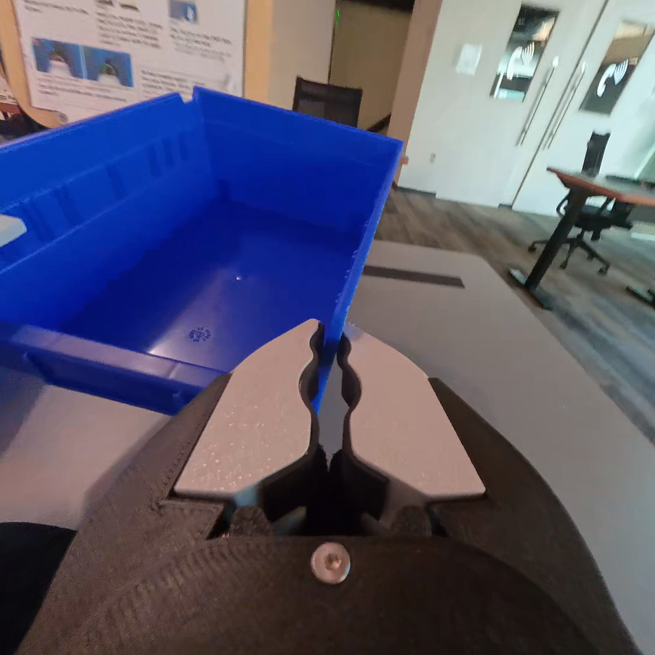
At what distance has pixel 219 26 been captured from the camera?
1.423ft

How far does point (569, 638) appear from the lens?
0.132 feet

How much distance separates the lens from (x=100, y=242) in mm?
243

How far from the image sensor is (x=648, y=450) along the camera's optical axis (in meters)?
0.31

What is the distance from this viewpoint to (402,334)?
1.390 ft

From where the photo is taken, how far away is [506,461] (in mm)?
69

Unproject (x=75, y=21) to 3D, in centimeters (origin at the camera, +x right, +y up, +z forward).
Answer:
(-31.9, 38.5, 42.7)

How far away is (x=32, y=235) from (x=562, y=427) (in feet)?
1.54

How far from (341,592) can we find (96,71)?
63.1 cm

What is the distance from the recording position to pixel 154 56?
441 mm

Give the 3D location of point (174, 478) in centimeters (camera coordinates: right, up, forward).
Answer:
(-3.2, -3.2, 6.5)

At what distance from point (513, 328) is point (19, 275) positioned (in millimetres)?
547

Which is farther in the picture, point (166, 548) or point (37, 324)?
point (37, 324)

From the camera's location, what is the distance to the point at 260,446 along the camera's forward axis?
0.237 feet

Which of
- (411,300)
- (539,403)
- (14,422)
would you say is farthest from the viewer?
(411,300)

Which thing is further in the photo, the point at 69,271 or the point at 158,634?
the point at 69,271

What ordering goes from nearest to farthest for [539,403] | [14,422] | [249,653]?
[249,653] < [14,422] < [539,403]

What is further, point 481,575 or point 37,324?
point 37,324

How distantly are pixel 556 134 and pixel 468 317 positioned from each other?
5027 millimetres

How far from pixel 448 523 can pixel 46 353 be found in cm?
16.4

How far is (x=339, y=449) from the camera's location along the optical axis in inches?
10.50

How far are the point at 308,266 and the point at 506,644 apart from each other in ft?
0.95

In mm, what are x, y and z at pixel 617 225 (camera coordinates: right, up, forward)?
(2388, 825, 2635)
